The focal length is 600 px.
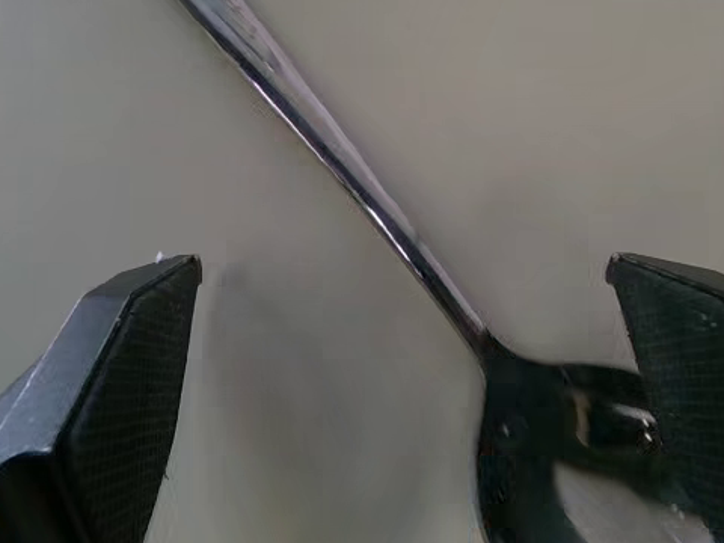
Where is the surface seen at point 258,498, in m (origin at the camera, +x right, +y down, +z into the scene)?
(-0.017, 0.037, 0.098)

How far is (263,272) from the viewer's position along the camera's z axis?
109 mm

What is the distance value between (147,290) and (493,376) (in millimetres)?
63

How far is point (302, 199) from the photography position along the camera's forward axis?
0.113 metres

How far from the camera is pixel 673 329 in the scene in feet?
0.279

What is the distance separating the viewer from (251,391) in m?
0.103

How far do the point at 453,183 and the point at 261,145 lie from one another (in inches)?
1.50

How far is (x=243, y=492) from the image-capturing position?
0.098m

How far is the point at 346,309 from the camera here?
0.108 m

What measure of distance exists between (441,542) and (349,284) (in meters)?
0.046

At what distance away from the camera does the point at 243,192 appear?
11.3cm

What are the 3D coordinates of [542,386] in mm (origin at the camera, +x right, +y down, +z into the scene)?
(28, 18, 97)

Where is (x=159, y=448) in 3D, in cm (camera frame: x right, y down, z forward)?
(-2.6, 2.3, 7.7)

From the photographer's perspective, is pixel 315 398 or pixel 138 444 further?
pixel 315 398

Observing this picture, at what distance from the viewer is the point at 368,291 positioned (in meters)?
0.110

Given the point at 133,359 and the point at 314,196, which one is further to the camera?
the point at 314,196

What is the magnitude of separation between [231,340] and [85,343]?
0.042 metres

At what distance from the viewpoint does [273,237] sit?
0.363 feet

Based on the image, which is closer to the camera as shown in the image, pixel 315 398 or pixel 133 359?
pixel 133 359

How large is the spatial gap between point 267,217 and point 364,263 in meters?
0.020

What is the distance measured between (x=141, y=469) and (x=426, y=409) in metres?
0.052
